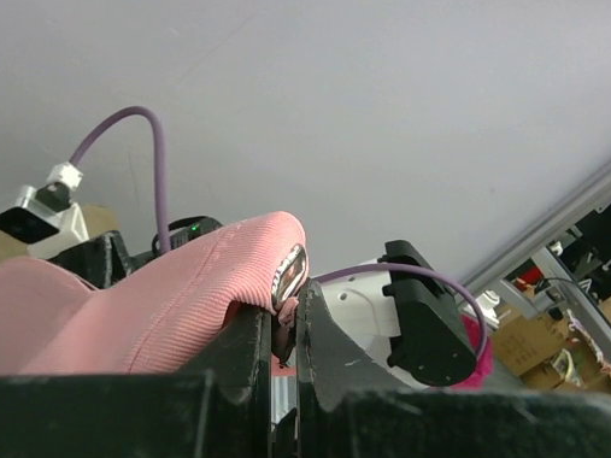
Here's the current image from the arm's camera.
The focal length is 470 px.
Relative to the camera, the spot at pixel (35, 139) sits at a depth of 0.658 m.
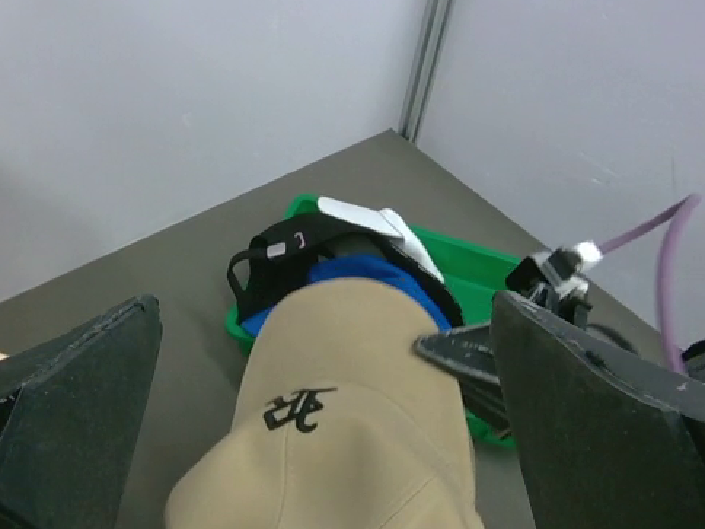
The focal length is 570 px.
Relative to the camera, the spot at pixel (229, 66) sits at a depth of 0.688 m.
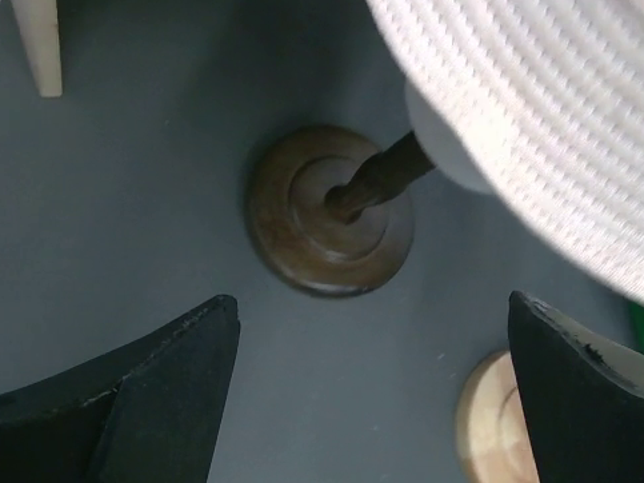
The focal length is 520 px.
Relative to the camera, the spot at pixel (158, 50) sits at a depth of 0.443 m.
